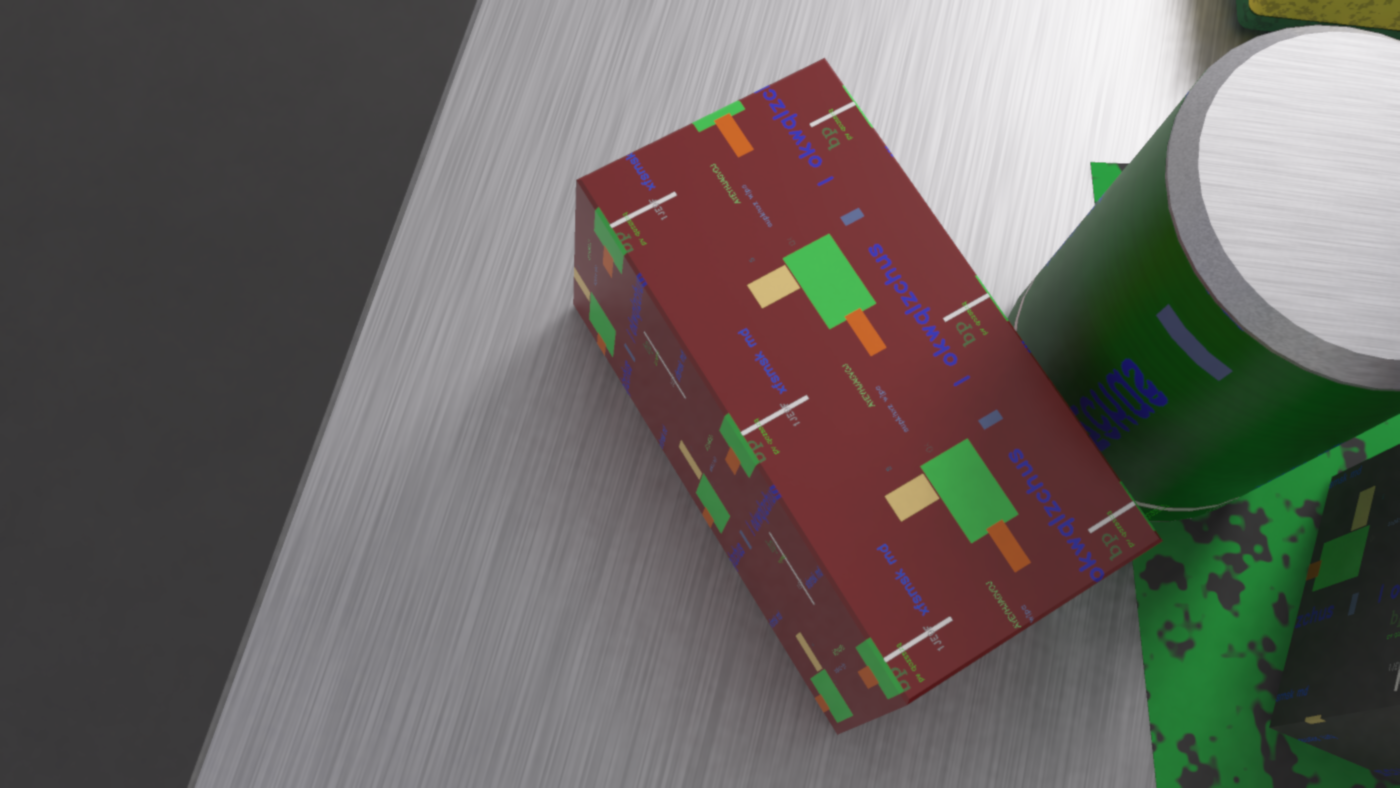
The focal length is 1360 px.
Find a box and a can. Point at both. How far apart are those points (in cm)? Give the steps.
Box: at (842, 395), depth: about 26.9 cm
Can: at (1237, 276), depth: about 23.9 cm
Offset in the image plane: about 6.9 cm
Depth offset = 26.9 - 23.9 = 3.0 cm
Distance = sqrt(offset in the image plane^2 + depth offset^2) = sqrt(6.9^2 + 3.0^2) = 7.5 cm
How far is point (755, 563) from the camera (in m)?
0.304
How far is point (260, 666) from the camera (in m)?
0.308
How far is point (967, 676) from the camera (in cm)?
32.3
